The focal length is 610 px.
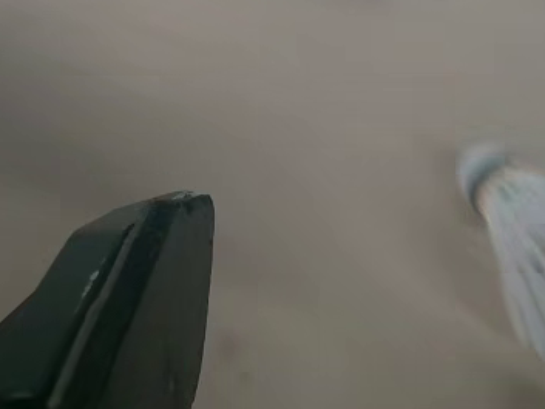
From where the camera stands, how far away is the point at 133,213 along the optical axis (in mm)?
82

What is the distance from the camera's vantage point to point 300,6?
34.2 cm

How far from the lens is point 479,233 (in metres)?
0.23

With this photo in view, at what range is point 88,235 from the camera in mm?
78

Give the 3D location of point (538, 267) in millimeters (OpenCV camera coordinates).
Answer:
(93, 23, 205)

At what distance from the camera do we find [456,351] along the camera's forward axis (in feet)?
0.63

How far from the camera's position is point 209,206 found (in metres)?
0.10

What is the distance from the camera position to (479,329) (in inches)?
7.77

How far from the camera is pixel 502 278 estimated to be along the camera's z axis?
0.696 ft

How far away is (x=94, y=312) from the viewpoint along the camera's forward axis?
0.213 feet

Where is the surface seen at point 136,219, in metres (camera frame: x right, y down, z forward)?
(-0.017, 0.002, 0.080)

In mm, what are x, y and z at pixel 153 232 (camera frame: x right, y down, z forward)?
(-14, 3, 78)
